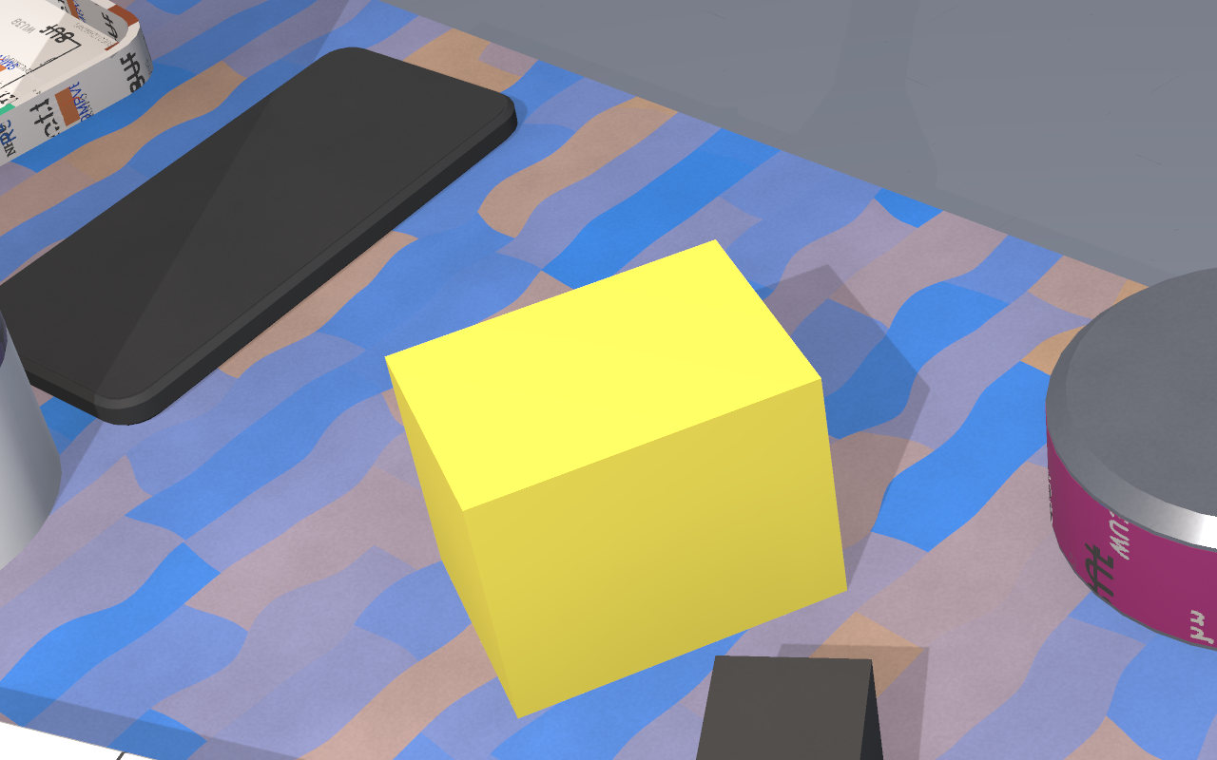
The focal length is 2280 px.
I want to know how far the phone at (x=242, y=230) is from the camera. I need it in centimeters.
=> Roughly 58.2 centimeters
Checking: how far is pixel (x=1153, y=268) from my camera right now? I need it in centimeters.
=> Roughly 183.9 centimeters
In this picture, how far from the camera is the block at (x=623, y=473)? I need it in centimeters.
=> Roughly 42.3 centimeters
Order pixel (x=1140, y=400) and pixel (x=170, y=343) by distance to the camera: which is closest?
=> Pixel (x=1140, y=400)
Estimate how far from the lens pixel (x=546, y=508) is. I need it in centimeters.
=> Roughly 42.1 centimeters
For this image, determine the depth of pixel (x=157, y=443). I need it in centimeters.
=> Roughly 53.4 centimeters
